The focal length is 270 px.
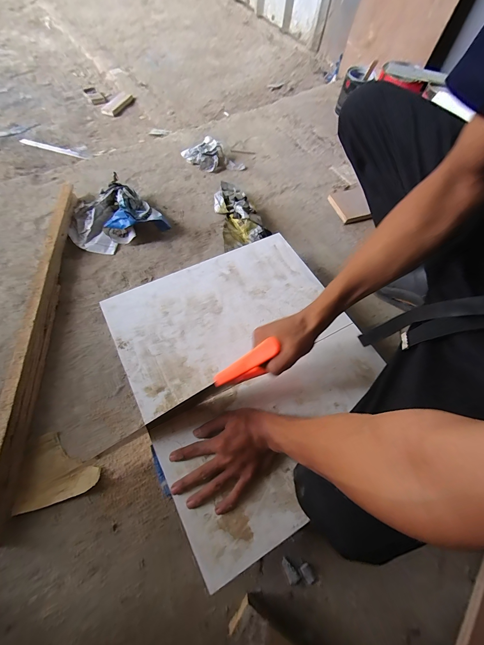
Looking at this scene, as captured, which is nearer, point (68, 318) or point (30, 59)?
point (68, 318)

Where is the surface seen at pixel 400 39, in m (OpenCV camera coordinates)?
(0.603, -1.077, 1.019)

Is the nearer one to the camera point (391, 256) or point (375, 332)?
point (391, 256)

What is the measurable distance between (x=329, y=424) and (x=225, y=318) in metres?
0.31

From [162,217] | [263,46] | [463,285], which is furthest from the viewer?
[263,46]

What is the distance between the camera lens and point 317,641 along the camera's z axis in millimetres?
382

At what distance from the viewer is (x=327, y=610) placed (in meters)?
0.41

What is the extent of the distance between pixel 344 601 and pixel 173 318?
539 mm

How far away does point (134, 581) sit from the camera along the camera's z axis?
408 mm

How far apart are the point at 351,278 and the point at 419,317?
0.13 m

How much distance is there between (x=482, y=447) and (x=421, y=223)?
0.907ft

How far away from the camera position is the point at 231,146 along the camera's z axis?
933 millimetres

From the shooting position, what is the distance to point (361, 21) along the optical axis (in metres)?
1.09

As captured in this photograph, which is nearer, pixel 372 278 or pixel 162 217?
pixel 372 278

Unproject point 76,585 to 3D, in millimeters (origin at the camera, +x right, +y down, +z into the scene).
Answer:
(-249, 396, 403)

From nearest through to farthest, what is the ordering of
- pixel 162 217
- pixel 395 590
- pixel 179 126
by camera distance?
pixel 395 590 < pixel 162 217 < pixel 179 126

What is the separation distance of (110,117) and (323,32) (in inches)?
48.00

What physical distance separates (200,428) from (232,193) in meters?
0.65

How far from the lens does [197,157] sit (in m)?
0.84

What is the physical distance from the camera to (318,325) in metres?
0.36

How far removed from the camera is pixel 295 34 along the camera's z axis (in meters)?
1.52

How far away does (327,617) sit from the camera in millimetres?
401

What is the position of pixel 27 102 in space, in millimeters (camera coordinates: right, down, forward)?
(-817, -838, 1020)
